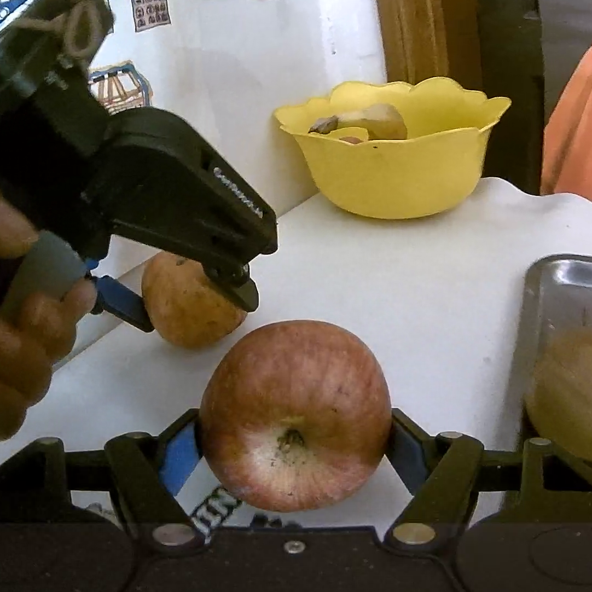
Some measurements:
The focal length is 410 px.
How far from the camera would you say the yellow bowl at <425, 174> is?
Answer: approximately 29.3 centimeters
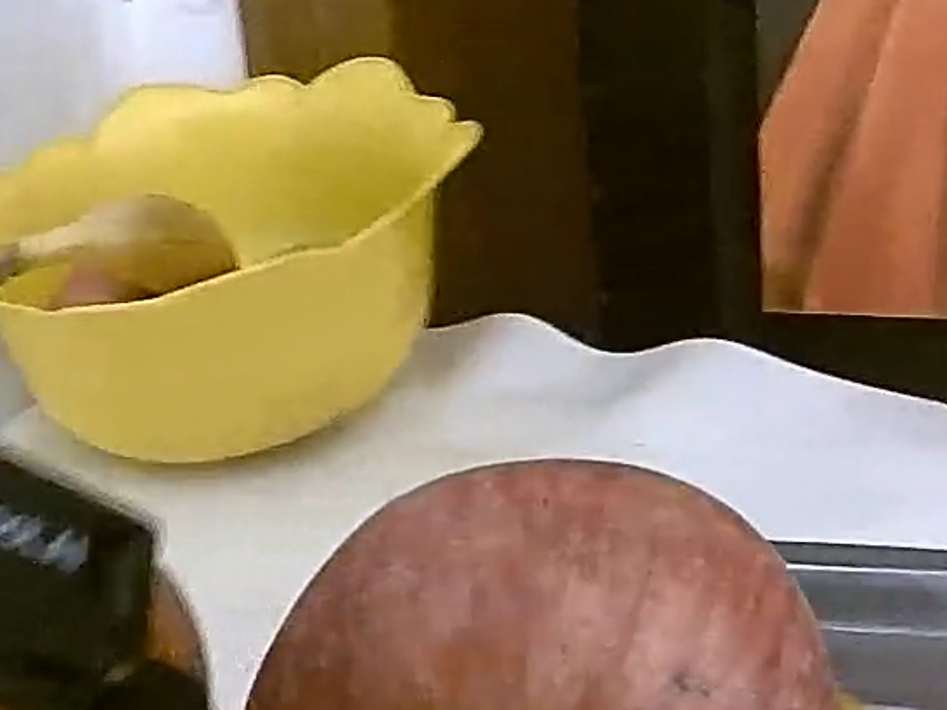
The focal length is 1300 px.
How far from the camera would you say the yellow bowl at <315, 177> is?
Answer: approximately 56.7 centimeters
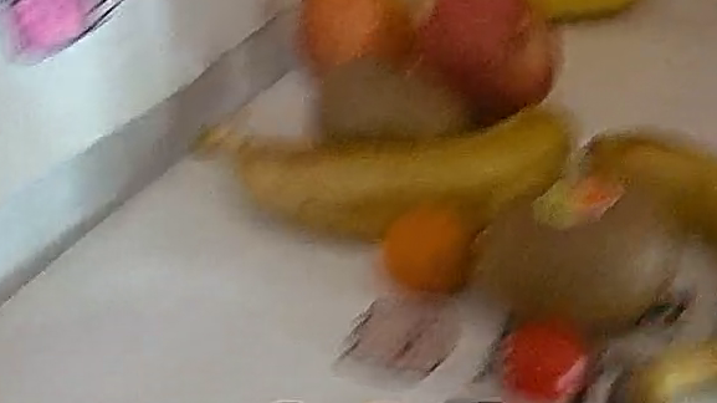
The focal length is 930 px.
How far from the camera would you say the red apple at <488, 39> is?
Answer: approximately 41.8 centimeters
